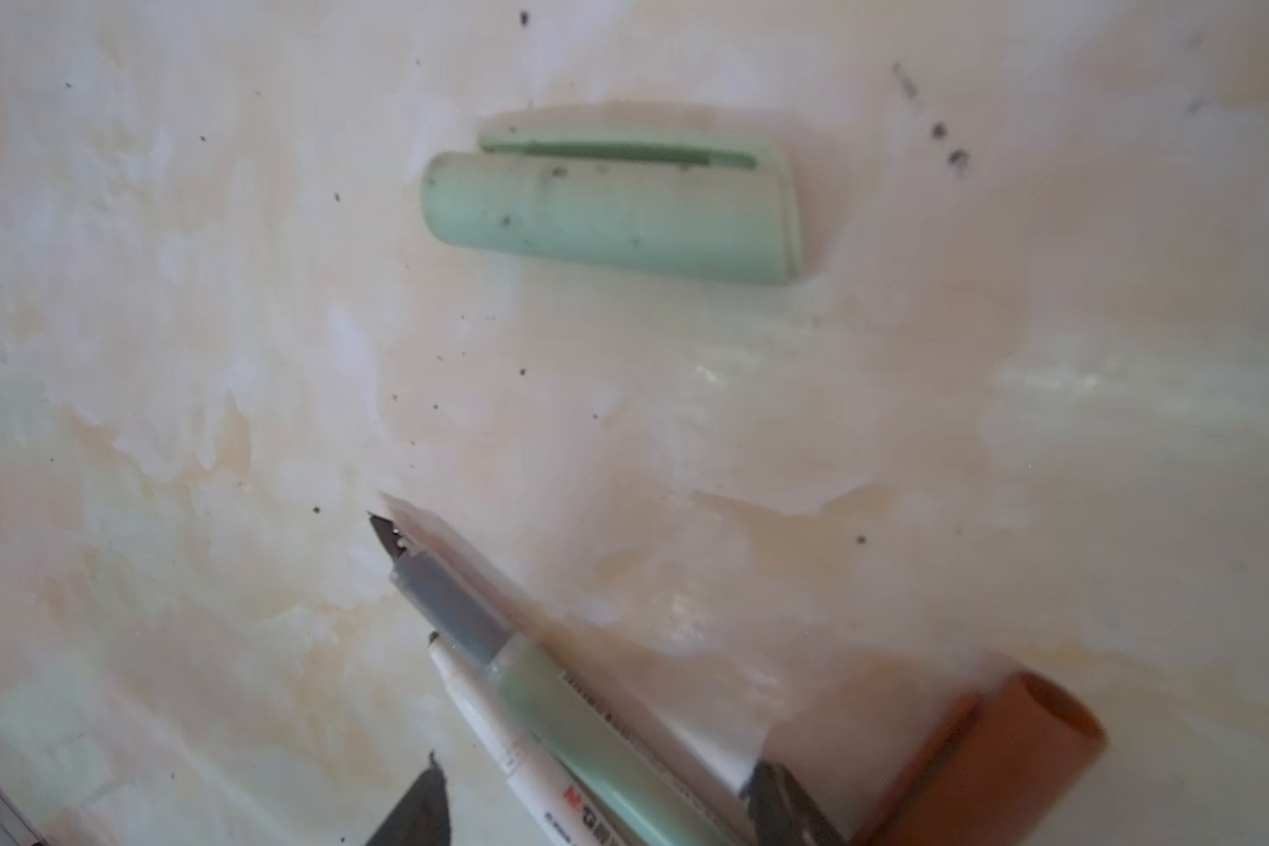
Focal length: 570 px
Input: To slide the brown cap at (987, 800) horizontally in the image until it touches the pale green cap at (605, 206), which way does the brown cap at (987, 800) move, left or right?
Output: Left.
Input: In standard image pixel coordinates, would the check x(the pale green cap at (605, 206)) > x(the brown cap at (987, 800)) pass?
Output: No.
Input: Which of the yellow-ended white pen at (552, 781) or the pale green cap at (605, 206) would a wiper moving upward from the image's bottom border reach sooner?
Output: The yellow-ended white pen.
